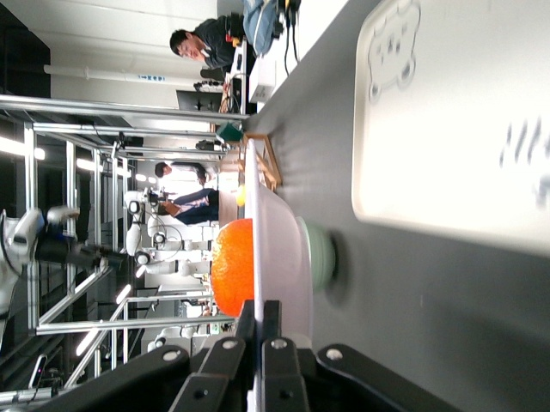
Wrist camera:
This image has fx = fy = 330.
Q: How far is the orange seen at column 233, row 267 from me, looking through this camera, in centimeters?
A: 18.9 cm
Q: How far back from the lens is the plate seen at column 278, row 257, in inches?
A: 6.6 in
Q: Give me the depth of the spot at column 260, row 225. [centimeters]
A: 16.7 cm
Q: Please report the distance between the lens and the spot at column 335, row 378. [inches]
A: 4.1 in
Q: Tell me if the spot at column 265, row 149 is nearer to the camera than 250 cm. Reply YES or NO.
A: YES
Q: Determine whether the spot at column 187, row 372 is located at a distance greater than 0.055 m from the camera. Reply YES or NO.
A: YES
